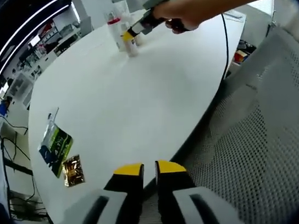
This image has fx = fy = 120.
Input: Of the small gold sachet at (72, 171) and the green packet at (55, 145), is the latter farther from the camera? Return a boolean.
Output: True
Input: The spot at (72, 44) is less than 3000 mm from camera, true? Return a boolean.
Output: True
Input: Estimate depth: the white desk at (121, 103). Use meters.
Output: Around 0.247 m
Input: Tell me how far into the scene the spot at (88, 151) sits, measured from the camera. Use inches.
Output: Around 8.0 in
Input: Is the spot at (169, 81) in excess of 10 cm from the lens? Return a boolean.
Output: True
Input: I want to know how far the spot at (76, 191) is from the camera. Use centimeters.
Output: Around 15.8 cm
